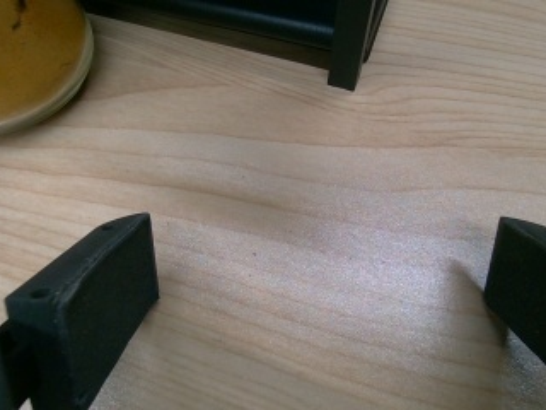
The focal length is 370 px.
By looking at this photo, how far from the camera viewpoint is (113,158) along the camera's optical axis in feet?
0.504

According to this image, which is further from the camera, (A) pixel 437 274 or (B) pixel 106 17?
(B) pixel 106 17

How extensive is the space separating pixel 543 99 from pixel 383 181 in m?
0.085

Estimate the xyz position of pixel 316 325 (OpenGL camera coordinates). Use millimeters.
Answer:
(14, -39, -120)

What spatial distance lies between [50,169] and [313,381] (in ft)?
0.424

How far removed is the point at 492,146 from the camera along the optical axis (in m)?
0.148

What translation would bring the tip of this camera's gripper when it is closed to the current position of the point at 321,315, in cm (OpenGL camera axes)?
(0.3, -2.8, -1.0)

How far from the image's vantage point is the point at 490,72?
16.6cm

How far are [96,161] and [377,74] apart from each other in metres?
0.128

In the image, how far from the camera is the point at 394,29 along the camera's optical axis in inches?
7.13

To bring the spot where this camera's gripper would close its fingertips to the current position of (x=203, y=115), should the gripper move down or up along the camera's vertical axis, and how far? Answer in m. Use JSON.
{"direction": "up", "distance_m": 0.047}

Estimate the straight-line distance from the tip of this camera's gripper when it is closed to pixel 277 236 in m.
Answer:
0.025

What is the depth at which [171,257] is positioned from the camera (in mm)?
133

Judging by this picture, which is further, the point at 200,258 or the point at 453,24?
the point at 453,24

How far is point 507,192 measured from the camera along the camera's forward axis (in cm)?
13.8

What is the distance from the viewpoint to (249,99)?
0.164 m

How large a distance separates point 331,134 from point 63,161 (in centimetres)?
11.1

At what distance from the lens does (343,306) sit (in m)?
0.122

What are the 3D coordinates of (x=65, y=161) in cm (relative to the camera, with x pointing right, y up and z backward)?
(-8.5, 1.8, -15.4)

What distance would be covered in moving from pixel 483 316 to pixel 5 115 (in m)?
0.193

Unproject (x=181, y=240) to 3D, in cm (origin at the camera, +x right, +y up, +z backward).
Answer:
(-3.3, -1.3, -13.5)

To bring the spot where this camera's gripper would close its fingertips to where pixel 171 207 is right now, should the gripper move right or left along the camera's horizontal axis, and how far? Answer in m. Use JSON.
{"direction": "left", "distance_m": 0.051}

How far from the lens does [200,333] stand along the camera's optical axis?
0.121m

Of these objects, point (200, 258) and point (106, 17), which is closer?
point (200, 258)

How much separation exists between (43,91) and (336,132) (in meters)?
0.121
